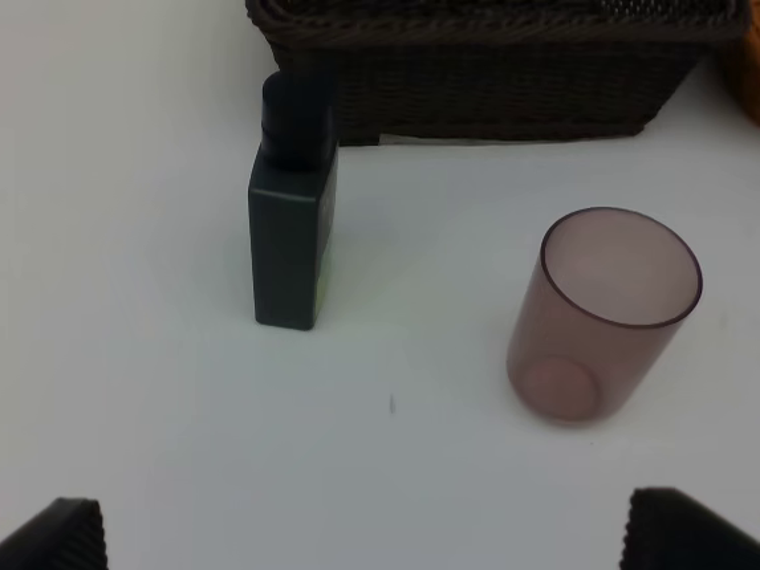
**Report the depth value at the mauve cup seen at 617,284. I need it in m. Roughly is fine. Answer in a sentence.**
Relative to the camera, the mauve cup seen at 617,284 sits at a depth of 0.40 metres.

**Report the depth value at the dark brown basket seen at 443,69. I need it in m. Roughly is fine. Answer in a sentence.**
Relative to the camera, the dark brown basket seen at 443,69 sits at a depth of 0.49 metres.

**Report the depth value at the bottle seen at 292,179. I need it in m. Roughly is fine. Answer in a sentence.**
Relative to the camera, the bottle seen at 292,179 sits at a depth of 0.37 metres.

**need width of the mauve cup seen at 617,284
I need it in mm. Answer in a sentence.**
To grasp the mauve cup seen at 617,284, the gripper must open about 65 millimetres.

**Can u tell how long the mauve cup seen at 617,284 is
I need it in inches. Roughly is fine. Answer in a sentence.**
The estimated length of the mauve cup seen at 617,284 is 4 inches.

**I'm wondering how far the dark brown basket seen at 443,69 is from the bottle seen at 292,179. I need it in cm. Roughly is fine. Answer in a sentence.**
From the bottle seen at 292,179 to the dark brown basket seen at 443,69 it is 17 centimetres.

